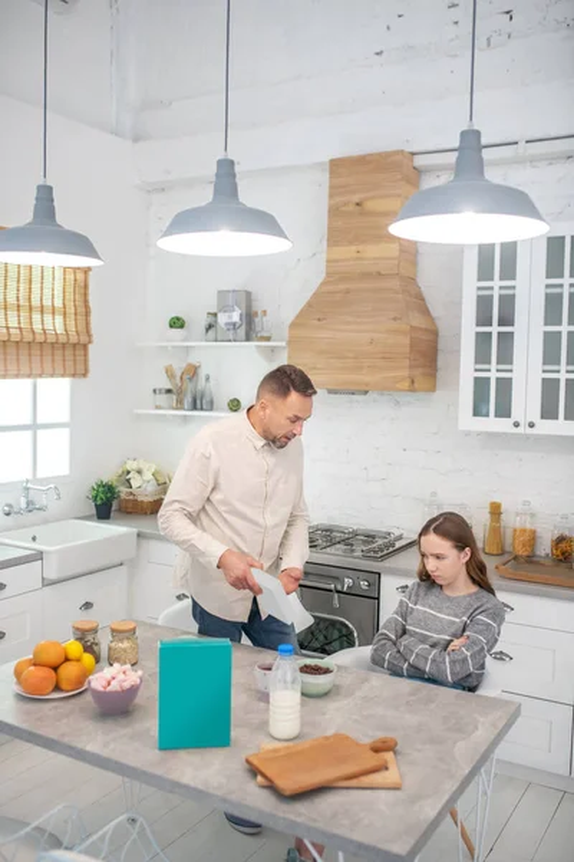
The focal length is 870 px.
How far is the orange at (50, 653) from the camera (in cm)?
252.3
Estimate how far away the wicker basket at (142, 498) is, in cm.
544.5
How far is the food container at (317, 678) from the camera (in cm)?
255.1
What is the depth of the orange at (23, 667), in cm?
256.1
